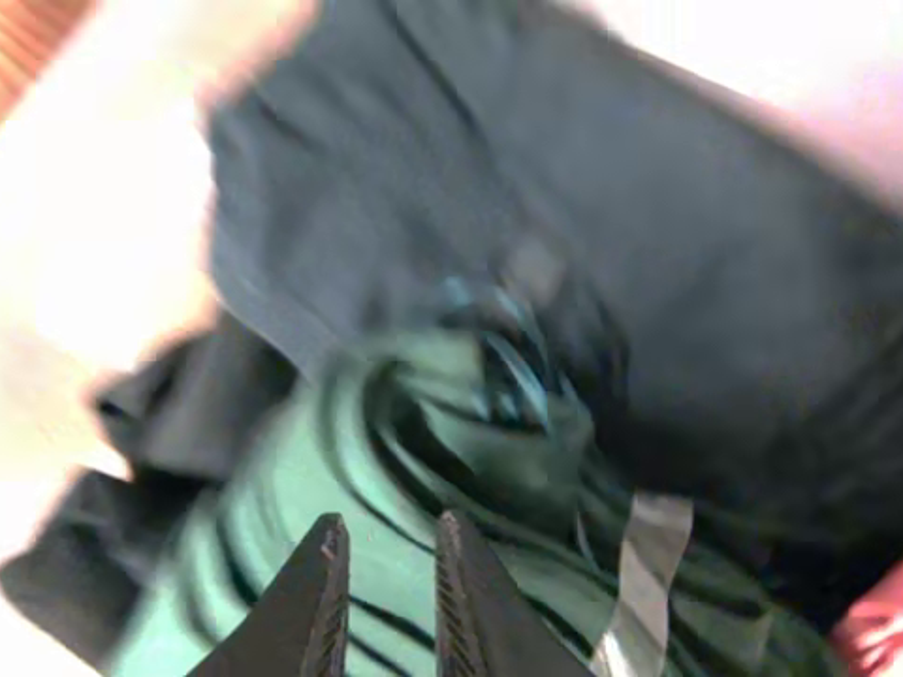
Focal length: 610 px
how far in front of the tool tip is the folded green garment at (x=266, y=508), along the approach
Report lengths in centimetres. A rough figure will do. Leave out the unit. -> 3
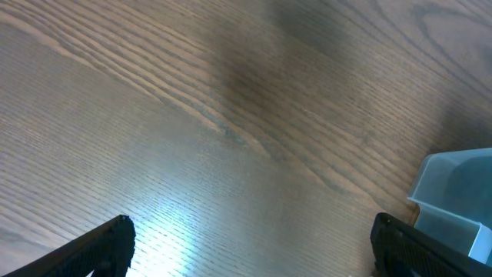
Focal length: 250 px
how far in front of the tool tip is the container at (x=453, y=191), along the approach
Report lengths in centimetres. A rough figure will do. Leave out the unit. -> 12
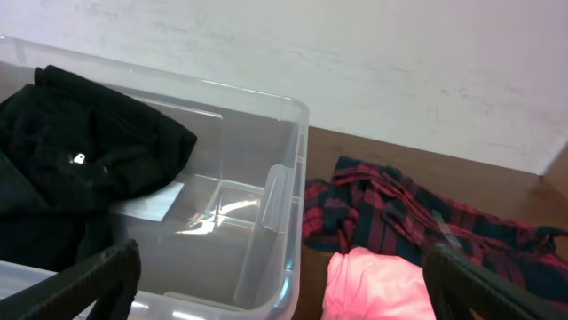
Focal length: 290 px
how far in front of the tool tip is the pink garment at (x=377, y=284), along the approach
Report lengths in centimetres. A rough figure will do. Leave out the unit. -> 11
